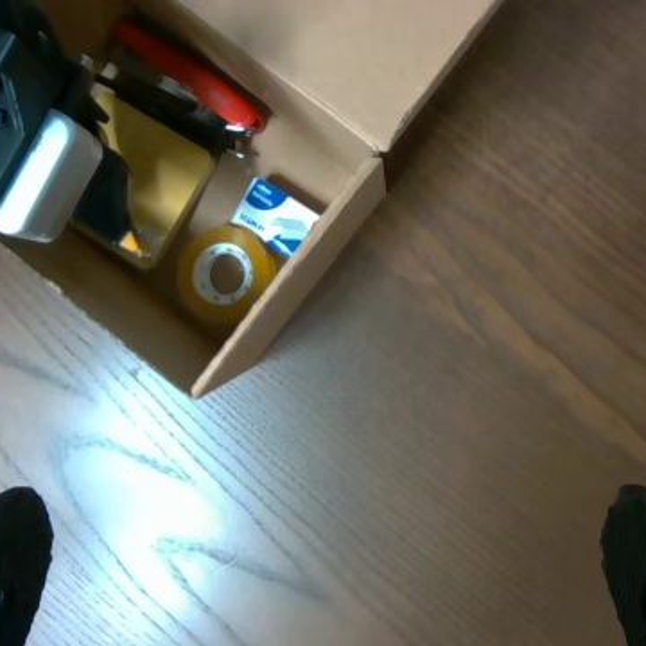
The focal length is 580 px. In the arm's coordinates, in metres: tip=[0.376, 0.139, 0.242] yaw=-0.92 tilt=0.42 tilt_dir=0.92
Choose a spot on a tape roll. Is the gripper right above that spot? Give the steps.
Tape roll: at (225, 244)
Going straight down, the gripper lands at: (370, 370)
Error right in the image ~ -0.082 m
Error up in the image ~ 0.072 m
Image right, in the arm's axes = (cos(yaw), sin(yaw)) = (cos(-0.92), sin(-0.92)) = (0.606, -0.796)
Image up, in the arm's axes = (-sin(yaw), cos(yaw)) = (0.796, 0.606)
Move = error right * image right + error up * image up = -0.082 * (0.606, -0.796) + 0.072 * (0.796, 0.606) = (0.008, 0.109) m
New position = tip + move = (0.376, 0.139) + (0.008, 0.109) = (0.384, 0.248) m
Length of the move = sqrt(0.008**2 + 0.109**2) = 0.109 m
Lined up (within 0.02 m)? 0.109 >= 0.02, so no
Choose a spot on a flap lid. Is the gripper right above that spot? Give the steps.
Flap lid: at (365, 52)
Going straight down, the gripper lands at: (370, 370)
Error right in the image ~ 0.001 m
Error up in the image ~ 0.140 m
Image right, in the arm's axes = (cos(yaw), sin(yaw)) = (cos(-0.92), sin(-0.92)) = (0.606, -0.796)
Image up, in the arm's axes = (-sin(yaw), cos(yaw)) = (0.796, 0.606)
Move = error right * image right + error up * image up = 0.001 * (0.606, -0.796) + 0.140 * (0.796, 0.606) = (0.112, 0.084) m
New position = tip + move = (0.376, 0.139) + (0.112, 0.084) = (0.488, 0.223) m
Length of the move = sqrt(0.112**2 + 0.084**2) = 0.140 m
Lined up (within 0.02 m)? 0.140 >= 0.02, so no
